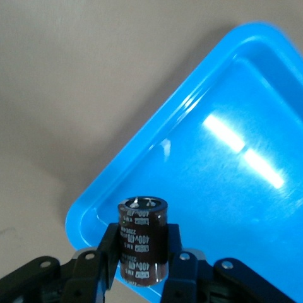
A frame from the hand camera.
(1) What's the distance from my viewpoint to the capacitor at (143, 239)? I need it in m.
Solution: 0.132
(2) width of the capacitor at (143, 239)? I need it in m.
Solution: 0.027
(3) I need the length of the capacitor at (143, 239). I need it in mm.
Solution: 51
